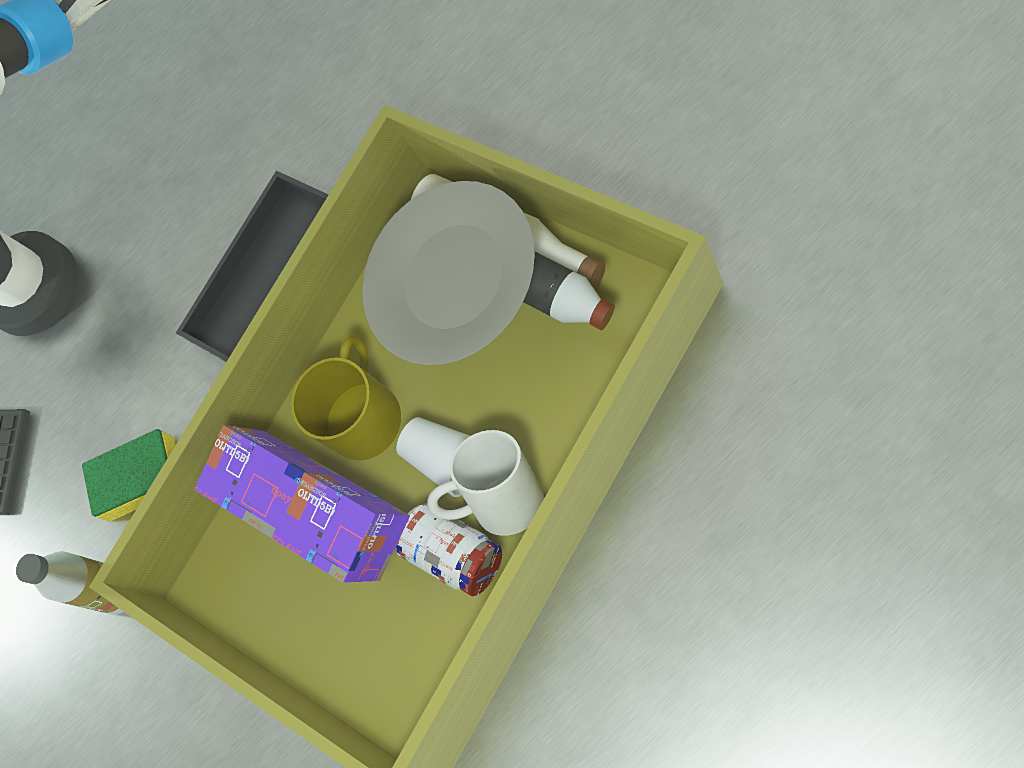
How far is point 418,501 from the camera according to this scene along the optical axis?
1.332 meters

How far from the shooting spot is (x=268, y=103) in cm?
156.5

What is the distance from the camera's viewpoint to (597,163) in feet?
4.580

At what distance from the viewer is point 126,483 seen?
1415mm

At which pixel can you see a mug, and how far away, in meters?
(486, 471), 1.281 meters

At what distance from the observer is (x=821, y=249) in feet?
4.216

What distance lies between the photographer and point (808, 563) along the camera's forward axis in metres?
1.192

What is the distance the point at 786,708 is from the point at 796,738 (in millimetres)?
28

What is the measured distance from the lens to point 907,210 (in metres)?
1.270

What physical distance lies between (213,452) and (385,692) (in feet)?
0.994

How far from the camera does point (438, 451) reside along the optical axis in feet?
4.178

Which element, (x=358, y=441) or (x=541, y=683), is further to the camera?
(x=358, y=441)

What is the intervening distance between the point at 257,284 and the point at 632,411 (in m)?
0.511

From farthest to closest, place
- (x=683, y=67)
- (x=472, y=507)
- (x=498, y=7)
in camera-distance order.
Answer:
(x=498, y=7) > (x=683, y=67) > (x=472, y=507)

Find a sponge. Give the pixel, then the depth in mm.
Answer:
(125, 474), 1419 mm

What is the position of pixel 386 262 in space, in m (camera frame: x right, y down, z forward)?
(-0.134, -0.130, 1.330)

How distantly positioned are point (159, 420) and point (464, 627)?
464 mm

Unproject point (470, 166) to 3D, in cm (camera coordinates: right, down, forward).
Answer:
(-4.5, -23.8, 136.1)
